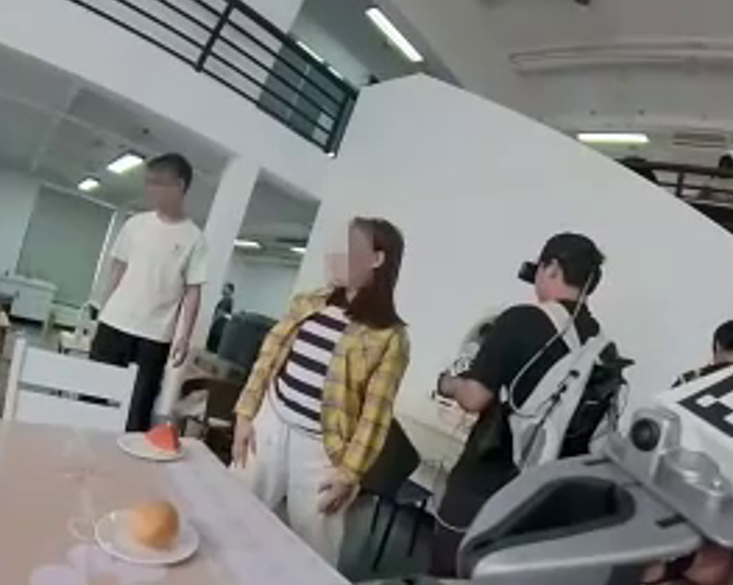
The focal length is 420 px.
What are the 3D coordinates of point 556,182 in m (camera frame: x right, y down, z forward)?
(1.224, -0.761, 2.628)

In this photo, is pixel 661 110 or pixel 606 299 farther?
pixel 661 110

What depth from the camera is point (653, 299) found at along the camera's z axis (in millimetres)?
2006

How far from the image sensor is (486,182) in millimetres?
3012

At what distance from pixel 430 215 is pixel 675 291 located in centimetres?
184.6

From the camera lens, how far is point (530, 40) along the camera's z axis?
18.414 feet

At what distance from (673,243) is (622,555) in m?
2.509

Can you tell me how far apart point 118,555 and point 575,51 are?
7023mm

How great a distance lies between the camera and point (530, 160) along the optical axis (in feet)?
9.215

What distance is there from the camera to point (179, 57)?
324.1cm

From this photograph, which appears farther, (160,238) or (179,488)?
(160,238)

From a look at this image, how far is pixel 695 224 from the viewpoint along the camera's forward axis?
1.960 metres

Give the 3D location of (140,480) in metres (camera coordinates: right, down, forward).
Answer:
(-0.444, 0.344, 0.714)

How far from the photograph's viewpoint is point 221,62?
352.5 cm

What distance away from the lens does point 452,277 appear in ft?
9.687

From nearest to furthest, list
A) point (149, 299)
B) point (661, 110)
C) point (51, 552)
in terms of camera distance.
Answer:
point (51, 552) → point (149, 299) → point (661, 110)

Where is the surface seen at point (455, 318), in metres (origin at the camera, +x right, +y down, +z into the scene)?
(0.608, 0.173, 2.836)

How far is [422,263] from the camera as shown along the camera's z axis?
10.438 feet

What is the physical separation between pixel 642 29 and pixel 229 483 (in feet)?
21.475

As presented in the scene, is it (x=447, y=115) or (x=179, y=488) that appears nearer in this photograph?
(x=179, y=488)

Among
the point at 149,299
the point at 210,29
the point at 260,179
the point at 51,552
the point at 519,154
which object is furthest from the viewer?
the point at 260,179

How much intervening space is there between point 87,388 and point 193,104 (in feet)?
9.705

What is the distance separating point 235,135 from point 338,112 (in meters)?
1.334
